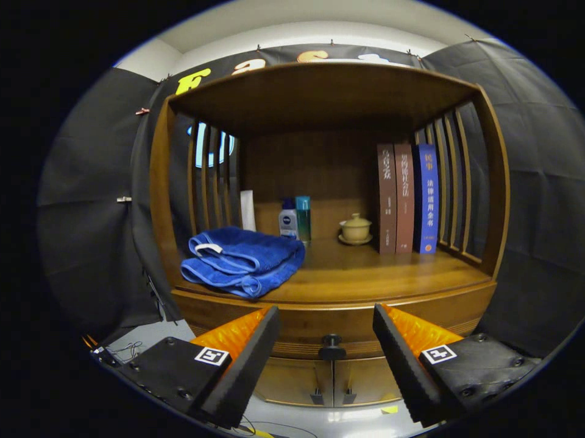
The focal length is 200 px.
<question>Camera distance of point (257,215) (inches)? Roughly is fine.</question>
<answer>24 inches</answer>
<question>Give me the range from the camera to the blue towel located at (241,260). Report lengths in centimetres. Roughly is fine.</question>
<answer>30 centimetres</answer>
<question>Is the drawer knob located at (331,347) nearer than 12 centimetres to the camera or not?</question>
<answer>No</answer>
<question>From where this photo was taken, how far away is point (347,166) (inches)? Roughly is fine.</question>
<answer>21 inches</answer>
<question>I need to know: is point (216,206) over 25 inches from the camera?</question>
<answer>No</answer>
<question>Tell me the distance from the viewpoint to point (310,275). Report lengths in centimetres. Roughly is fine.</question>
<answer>32 centimetres</answer>
